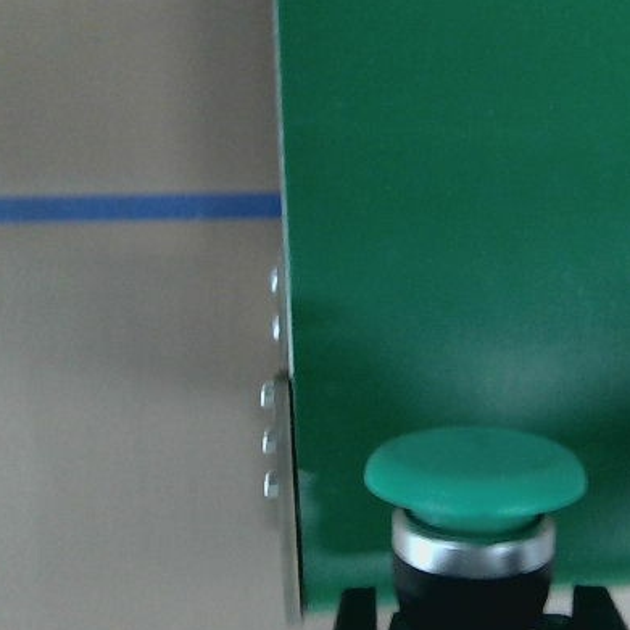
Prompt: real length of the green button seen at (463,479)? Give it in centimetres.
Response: Roughly 3.9 cm.

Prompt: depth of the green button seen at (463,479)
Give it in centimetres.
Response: Roughly 12.8 cm.

